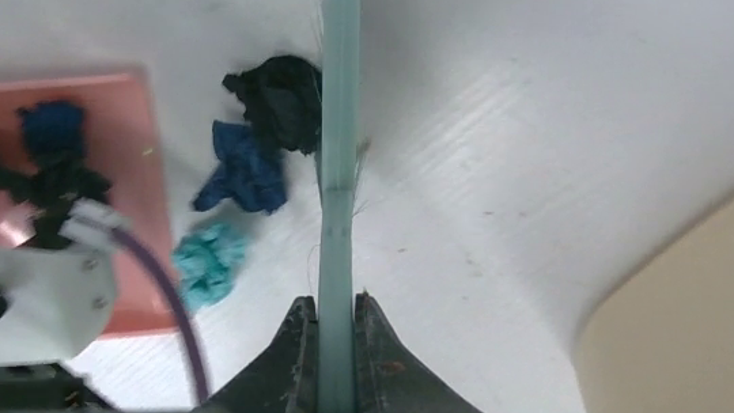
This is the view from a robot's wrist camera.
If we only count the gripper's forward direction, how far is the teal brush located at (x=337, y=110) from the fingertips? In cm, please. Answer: 1.9 cm
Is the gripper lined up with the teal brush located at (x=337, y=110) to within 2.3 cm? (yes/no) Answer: no
